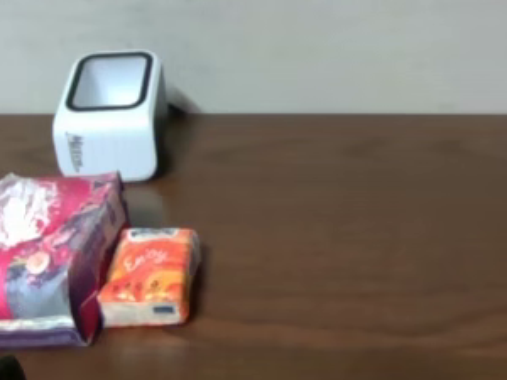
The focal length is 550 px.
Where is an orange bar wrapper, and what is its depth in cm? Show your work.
Pixel: (156, 259)
Opposite edges: (109, 277), (191, 277)
Apparent size = 191 - 109 = 82 px
Actual size ≈ 5.1 cm
Distance from the camera = focal length × actual size / apparent size = 550 × 5.1 / 82 = 34.2 cm
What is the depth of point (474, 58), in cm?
56.4
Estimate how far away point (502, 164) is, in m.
0.500
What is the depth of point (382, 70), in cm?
57.8
